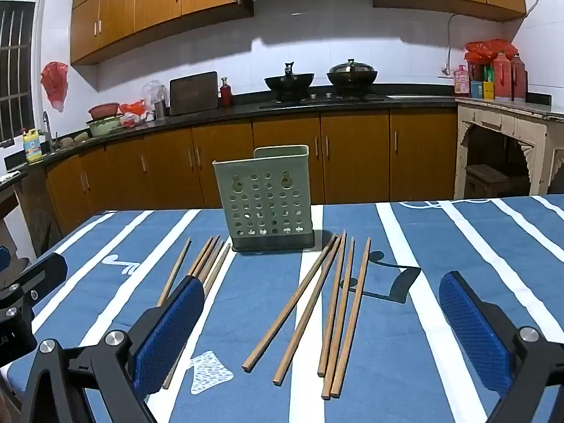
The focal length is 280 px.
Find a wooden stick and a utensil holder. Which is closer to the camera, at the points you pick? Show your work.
Wooden stick: pixel (341, 363), depth ≈ 22.1 cm
Utensil holder: pixel (265, 189), depth ≈ 37.9 cm
Comparison: 22.1 < 37.9
Closer to the camera: wooden stick
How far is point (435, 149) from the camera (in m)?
1.512
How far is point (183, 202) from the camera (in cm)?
166.3
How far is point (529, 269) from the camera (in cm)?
30.7
